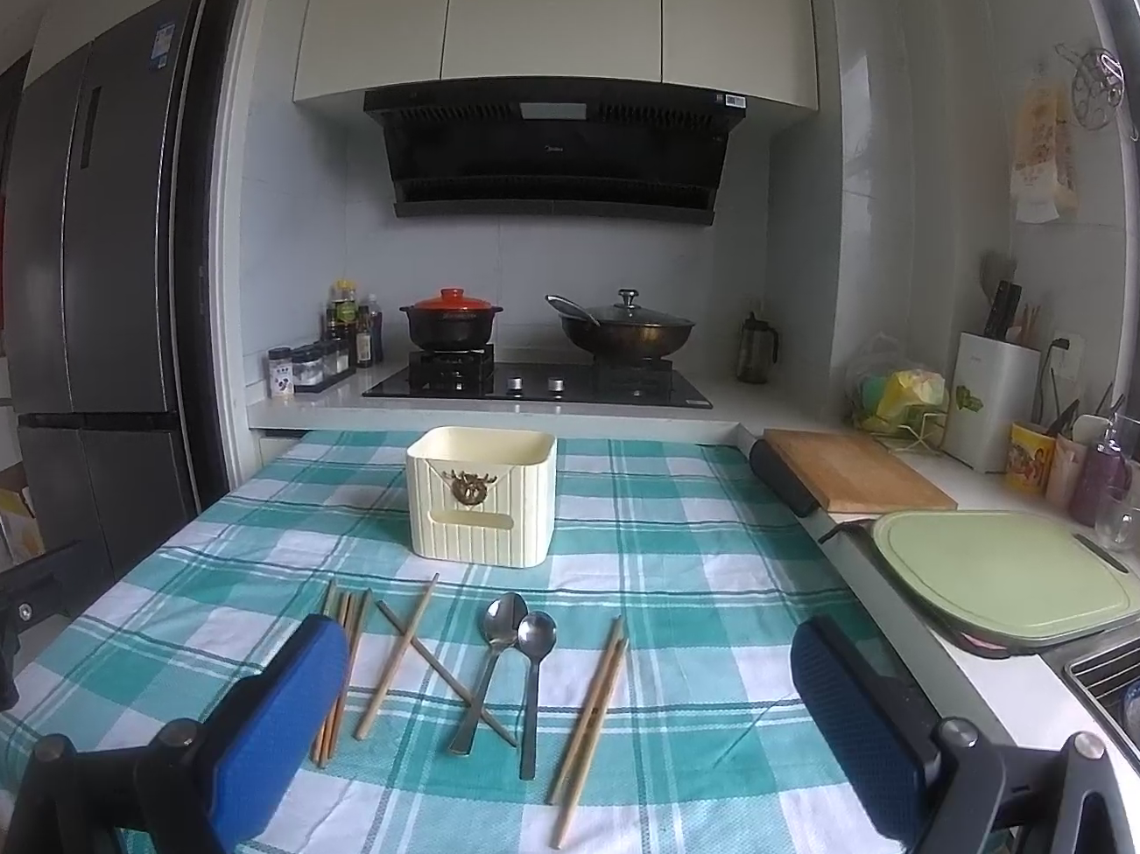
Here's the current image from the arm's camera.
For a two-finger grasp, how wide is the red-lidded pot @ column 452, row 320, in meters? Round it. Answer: 0.21 m
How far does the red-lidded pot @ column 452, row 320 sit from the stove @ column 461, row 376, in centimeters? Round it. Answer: 13 cm
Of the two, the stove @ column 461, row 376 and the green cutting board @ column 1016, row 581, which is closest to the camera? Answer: The green cutting board
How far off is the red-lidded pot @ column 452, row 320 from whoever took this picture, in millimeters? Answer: 1205 mm
